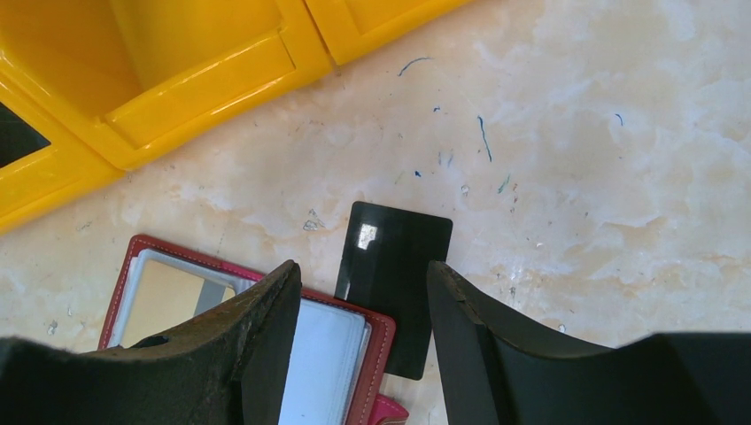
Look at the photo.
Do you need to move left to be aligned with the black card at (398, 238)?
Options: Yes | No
No
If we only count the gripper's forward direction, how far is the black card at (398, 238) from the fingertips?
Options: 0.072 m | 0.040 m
0.040 m
